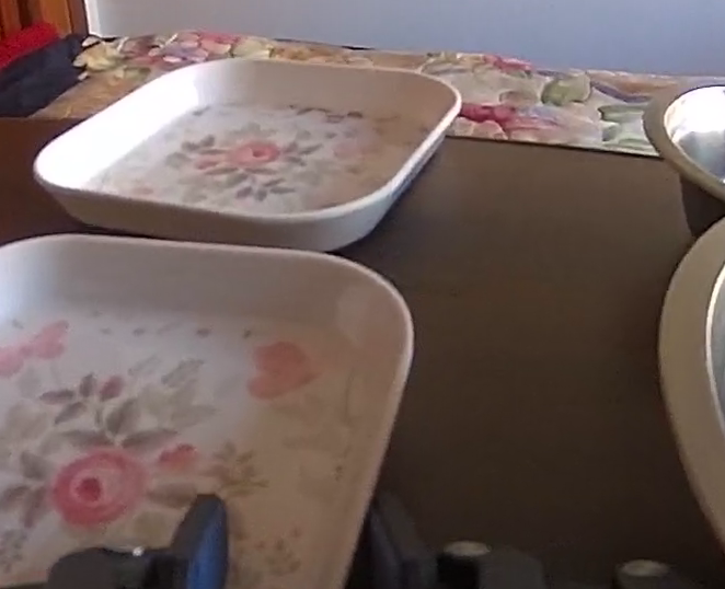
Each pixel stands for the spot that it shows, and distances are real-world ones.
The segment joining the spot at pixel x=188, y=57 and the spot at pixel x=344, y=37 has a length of 81.0 centimeters.
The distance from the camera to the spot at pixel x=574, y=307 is 21.3 centimeters.
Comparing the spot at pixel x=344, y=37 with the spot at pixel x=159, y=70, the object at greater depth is the spot at pixel x=344, y=37.
